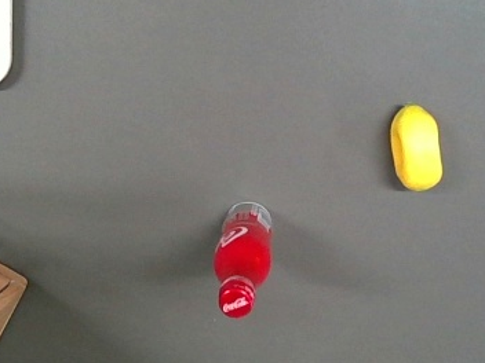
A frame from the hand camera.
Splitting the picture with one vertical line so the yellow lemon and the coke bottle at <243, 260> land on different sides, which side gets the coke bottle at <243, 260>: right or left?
left

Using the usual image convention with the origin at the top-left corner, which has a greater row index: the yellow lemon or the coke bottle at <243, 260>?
the coke bottle

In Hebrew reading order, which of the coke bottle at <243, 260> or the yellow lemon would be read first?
the yellow lemon

